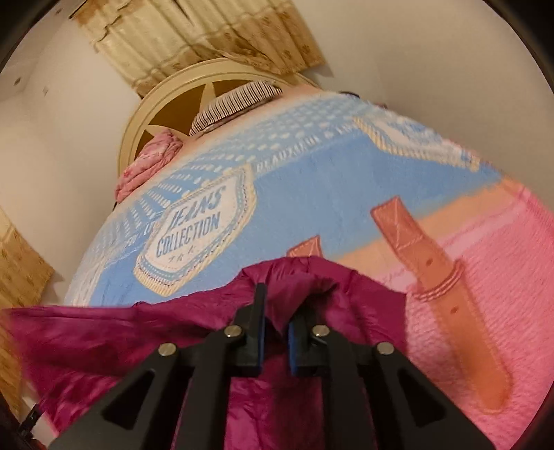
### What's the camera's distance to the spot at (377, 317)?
135 mm

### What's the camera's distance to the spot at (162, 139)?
1262 mm

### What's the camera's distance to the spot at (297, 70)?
1123 mm

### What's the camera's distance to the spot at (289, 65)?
1095 mm

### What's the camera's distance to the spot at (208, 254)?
325 mm

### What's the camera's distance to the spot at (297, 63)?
1088 mm

